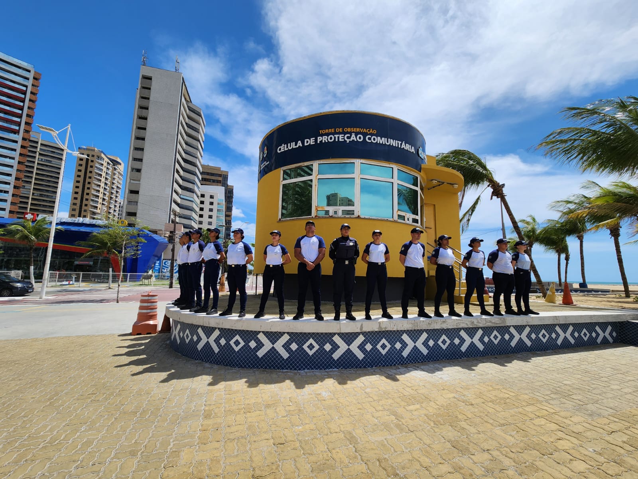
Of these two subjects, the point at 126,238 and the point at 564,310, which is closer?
the point at 564,310

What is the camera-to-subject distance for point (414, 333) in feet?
16.7

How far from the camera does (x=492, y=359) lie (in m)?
5.38

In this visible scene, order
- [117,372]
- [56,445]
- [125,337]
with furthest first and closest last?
[125,337], [117,372], [56,445]

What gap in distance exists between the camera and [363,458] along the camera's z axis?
247 cm

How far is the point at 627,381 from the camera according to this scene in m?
4.43

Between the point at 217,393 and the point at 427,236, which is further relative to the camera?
the point at 427,236

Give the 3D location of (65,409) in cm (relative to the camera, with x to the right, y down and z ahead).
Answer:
(-297, 199, 335)

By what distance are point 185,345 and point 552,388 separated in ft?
20.1

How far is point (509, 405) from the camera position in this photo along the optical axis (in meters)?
3.51

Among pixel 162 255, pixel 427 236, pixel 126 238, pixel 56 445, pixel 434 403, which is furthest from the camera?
pixel 162 255

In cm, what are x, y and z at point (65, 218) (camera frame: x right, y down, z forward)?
(-3353, -283, 3794)

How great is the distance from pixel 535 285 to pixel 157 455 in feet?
117

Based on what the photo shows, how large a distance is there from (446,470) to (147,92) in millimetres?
91152

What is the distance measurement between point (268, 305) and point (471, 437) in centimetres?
548

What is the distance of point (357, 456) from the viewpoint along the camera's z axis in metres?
2.50

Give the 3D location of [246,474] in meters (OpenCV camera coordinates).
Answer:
(-0.57, 1.85, 2.26)

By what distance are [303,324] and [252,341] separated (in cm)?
92

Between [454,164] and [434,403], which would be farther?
[454,164]

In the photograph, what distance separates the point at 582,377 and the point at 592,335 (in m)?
3.00

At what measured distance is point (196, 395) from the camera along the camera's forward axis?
3.76 meters

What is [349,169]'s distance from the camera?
782cm

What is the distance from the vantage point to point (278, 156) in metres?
8.79
